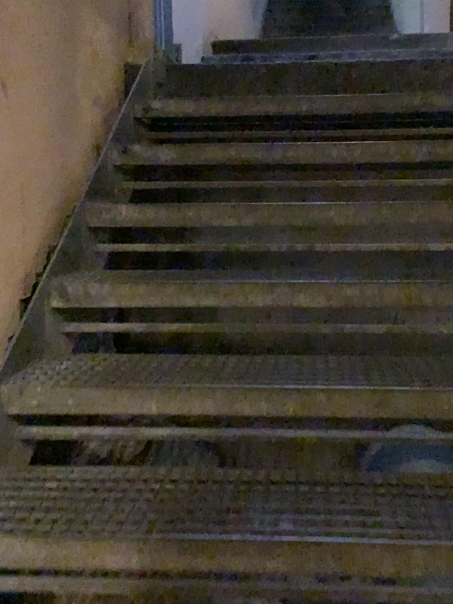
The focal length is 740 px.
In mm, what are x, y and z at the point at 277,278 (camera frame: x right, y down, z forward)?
(124, -56, 1796)

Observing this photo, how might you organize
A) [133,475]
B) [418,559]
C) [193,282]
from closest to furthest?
[418,559] < [133,475] < [193,282]

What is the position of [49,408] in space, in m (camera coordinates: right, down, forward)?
(-0.35, 0.21, 1.47)

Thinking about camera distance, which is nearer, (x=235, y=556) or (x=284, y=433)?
(x=235, y=556)

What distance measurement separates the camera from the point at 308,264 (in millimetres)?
1911

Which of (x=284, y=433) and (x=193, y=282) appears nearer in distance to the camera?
(x=284, y=433)

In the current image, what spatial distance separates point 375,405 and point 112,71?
173 centimetres

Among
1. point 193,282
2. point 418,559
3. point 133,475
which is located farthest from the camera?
point 193,282

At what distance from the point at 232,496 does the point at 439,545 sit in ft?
1.31

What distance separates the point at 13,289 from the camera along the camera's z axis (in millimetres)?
1684

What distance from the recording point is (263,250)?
1.94m

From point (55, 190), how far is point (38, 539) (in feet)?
3.37

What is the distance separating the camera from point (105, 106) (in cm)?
252

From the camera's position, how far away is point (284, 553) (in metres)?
1.14

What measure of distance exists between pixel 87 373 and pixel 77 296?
26 centimetres

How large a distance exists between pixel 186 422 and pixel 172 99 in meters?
1.65

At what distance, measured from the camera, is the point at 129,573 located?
1.21 metres

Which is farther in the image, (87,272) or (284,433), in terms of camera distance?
(87,272)

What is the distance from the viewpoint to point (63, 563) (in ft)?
3.97

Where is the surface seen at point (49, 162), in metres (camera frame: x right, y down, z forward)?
(-0.46, -0.36, 1.95)

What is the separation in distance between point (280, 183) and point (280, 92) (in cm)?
82

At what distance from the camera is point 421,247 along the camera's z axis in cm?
187

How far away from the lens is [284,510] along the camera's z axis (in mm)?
1294
